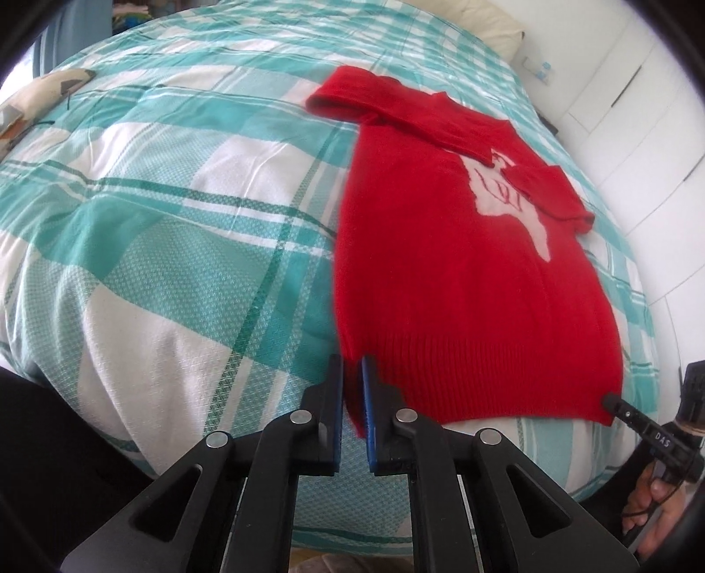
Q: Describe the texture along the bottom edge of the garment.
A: It has a ribbed knit band with fine vertical ridges.
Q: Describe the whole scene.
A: A red knitted garment with a pale design lies on a bed with a teal-and-white plaid cover, its sleeves folded across the top. Dark gripper jaws reach in from the bottom, and a hand and another dark gripping device are at the lower right, near the garment's hem. White panelled surfaces run along the right side.
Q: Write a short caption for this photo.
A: Red sweater laid out on a bed
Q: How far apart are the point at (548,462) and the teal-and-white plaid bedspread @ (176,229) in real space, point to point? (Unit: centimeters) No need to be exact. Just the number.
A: 30
